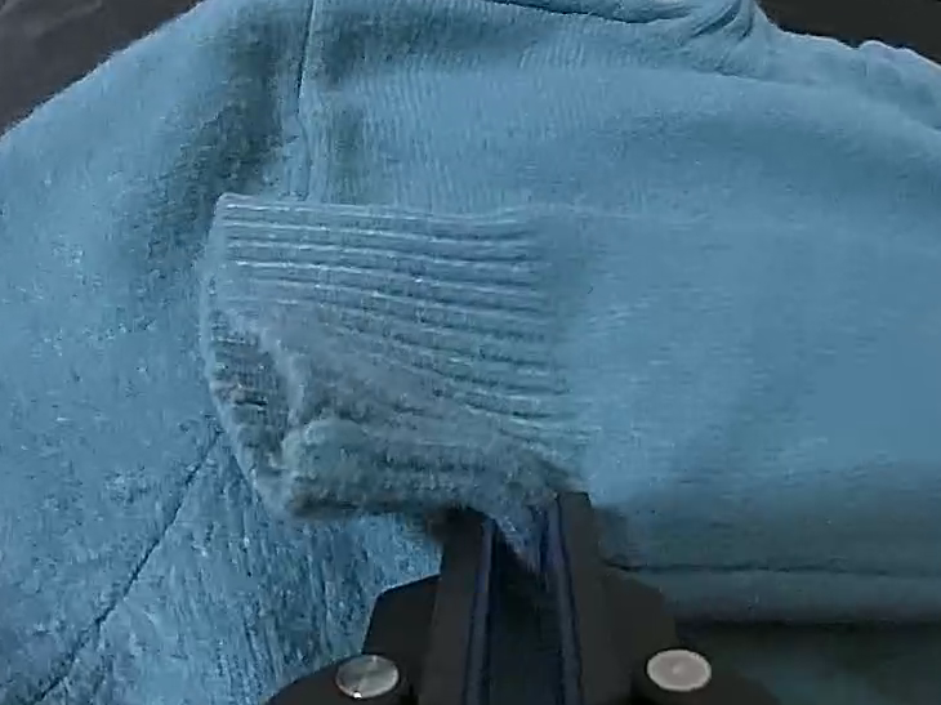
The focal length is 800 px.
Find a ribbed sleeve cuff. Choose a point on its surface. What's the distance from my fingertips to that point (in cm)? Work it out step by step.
Where the fingertips would meet: at (512, 533), depth ~ 13.1 cm
Ribbed sleeve cuff: at (379, 348), depth ~ 14.1 cm
Forward = object depth - fingertip depth = 14.1 - 13.1 = 1.0 cm
Right of the fingertips ~ -2.4 cm
Down from the fingertips ~ -3.1 cm
Total distance = sqrt(forward**2 + right**2 + down**2) = sqrt(1.0**2 + (-2.4)**2 + (-3.1)**2) = 4.0 cm
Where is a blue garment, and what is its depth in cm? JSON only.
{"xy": [887, 365], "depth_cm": 17.2}
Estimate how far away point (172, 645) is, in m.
0.100
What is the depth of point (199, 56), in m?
0.166
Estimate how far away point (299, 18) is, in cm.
18.0
